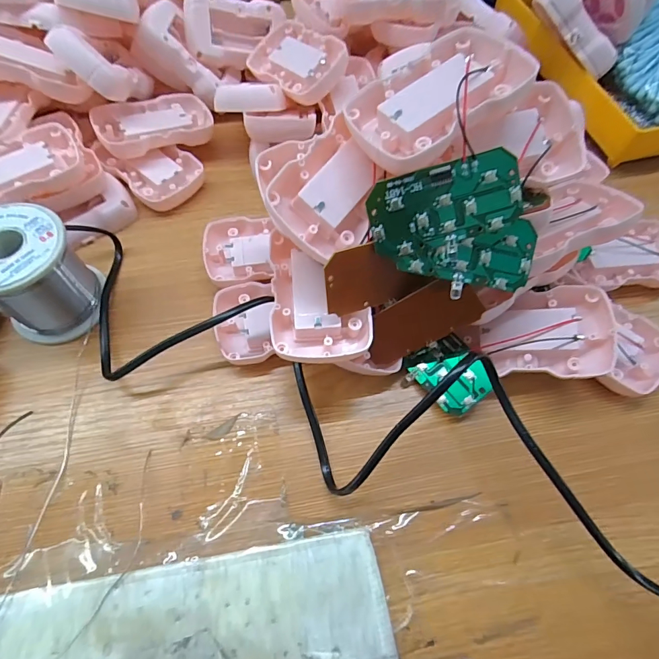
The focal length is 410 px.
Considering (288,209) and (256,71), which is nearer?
(288,209)

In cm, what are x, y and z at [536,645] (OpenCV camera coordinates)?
(10.2, 15.5, 20.2)

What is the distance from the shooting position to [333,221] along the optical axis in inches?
8.24

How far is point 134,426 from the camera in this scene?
0.247 metres

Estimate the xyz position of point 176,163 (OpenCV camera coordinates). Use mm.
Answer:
(-123, -134, 330)

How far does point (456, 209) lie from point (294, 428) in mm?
153

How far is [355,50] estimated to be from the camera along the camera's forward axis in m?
0.377

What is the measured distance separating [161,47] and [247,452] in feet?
1.051

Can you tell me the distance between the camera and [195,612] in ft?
0.657

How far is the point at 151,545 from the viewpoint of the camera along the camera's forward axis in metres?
0.215

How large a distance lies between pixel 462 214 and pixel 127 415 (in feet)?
0.732

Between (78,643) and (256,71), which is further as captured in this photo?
(256,71)

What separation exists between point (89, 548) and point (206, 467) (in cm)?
6.9

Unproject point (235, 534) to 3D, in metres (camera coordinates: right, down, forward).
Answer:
(-0.050, 0.109, 0.219)

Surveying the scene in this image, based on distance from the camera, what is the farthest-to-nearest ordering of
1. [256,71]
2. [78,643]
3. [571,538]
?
[256,71], [571,538], [78,643]

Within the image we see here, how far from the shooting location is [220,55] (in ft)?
1.137

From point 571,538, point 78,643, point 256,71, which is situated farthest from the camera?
point 256,71

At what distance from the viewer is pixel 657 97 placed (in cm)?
34.5

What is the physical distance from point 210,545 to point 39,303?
0.176 meters

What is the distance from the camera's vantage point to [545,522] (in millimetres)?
229

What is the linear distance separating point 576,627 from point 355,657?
0.366ft

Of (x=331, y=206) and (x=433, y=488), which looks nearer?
(x=331, y=206)

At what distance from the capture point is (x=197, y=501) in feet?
0.752
